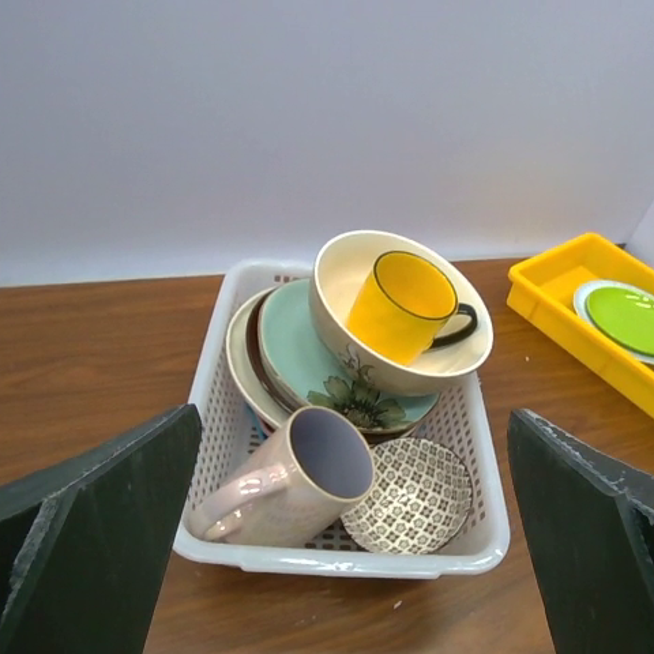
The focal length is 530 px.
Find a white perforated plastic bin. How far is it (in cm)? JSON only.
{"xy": [458, 425], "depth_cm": 51.4}
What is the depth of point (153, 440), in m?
0.117
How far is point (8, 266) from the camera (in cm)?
66.1
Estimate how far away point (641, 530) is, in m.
0.074
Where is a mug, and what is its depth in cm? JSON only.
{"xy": [315, 463], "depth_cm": 43.6}
